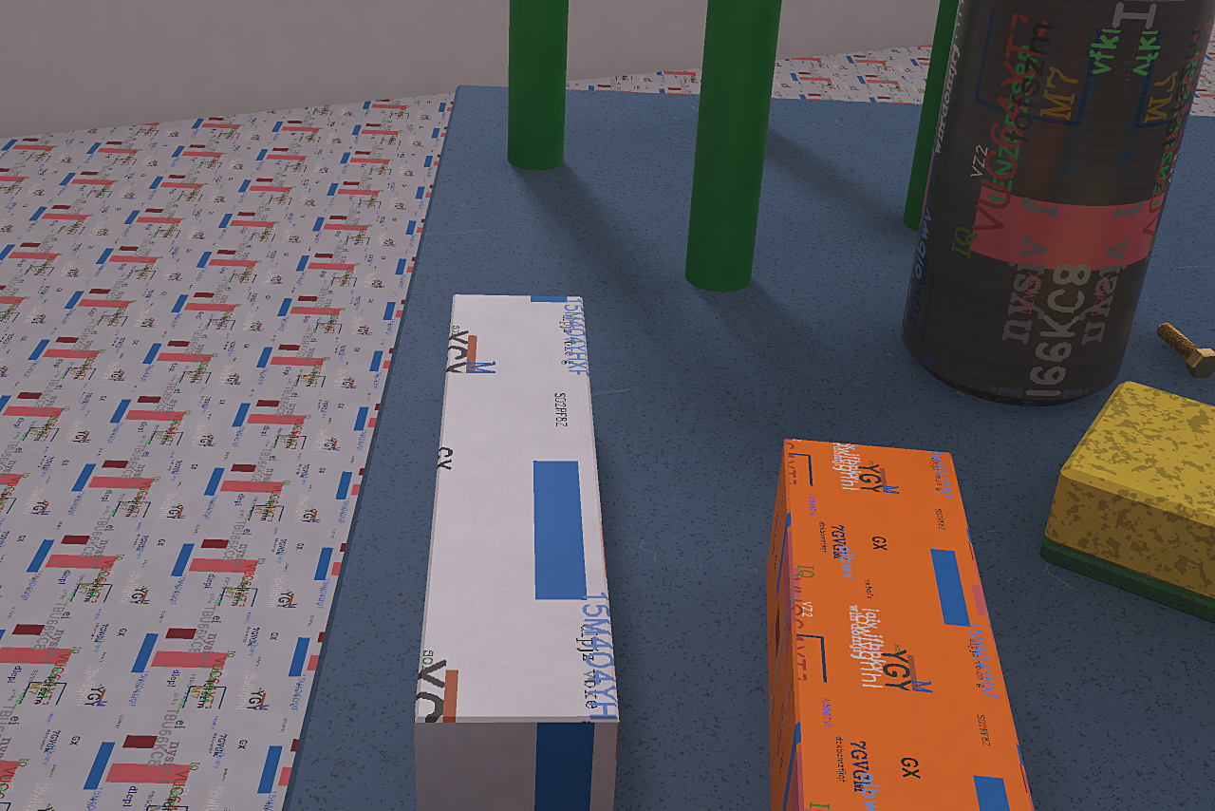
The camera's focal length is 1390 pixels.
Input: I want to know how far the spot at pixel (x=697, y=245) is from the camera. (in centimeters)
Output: 51.5 centimetres.
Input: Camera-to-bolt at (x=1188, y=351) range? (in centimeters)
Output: 48.3 centimetres.
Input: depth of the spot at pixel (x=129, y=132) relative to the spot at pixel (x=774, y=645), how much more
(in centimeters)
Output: 274.3 centimetres.
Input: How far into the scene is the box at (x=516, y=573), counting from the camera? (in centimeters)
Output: 30.8 centimetres.
